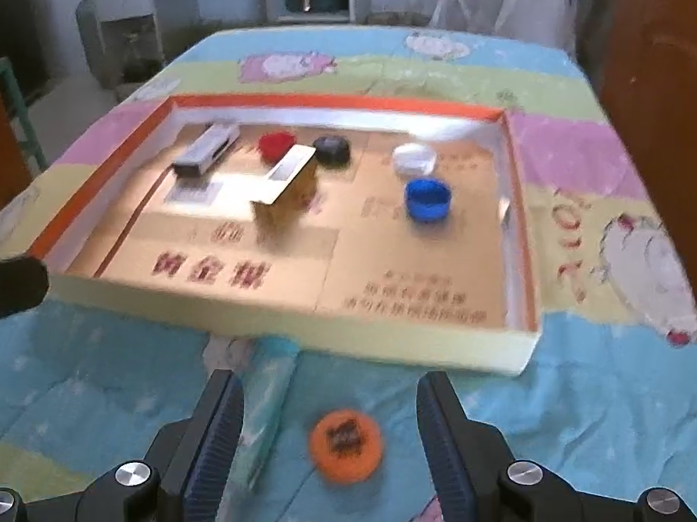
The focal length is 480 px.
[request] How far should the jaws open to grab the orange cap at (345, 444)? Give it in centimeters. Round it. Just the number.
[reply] 3
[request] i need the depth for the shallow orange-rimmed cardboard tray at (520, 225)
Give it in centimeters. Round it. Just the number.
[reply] 27
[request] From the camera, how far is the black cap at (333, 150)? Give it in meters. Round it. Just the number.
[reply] 0.35
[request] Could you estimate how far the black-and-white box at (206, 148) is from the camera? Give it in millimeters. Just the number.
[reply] 357
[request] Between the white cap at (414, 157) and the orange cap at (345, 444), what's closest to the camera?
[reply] orange cap
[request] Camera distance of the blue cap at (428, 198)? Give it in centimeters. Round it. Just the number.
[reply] 31
